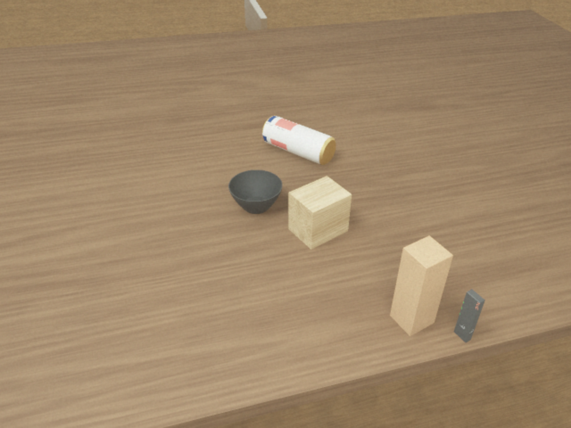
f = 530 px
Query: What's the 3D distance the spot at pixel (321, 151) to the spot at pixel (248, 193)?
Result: 15.2 cm.
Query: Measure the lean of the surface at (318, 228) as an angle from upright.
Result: 0°.
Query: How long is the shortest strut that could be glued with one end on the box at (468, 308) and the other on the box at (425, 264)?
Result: 2.7 cm.
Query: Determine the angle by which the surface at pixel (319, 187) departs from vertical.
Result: 90°.
